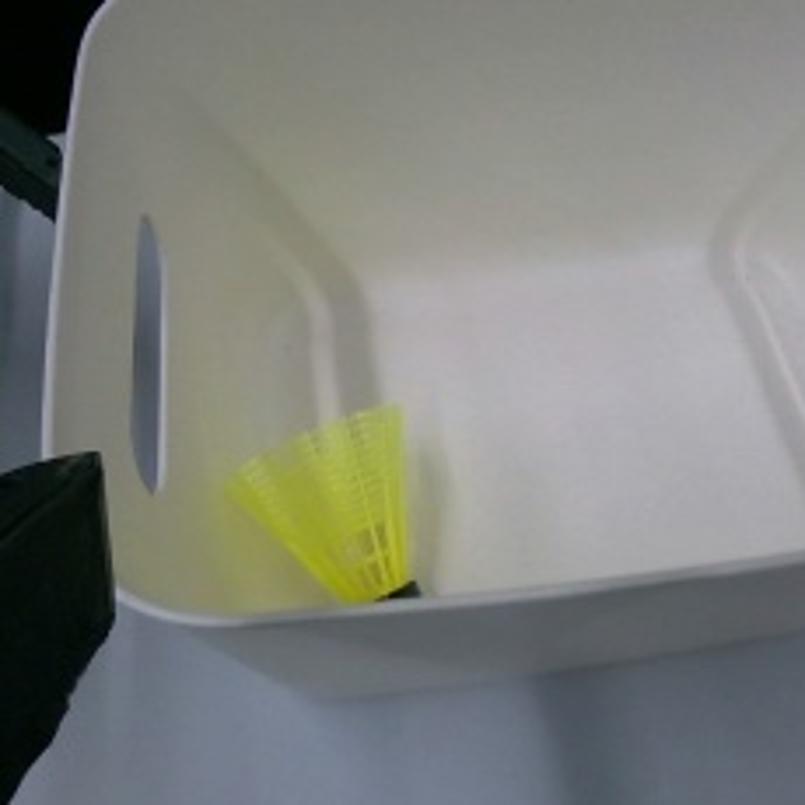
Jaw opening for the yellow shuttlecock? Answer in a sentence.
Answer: From the image, the width of the yellow shuttlecock is estimated at 2 inches.
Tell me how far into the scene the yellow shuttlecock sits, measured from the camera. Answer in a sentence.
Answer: As far as I can tell, the yellow shuttlecock is 10 inches from the camera.
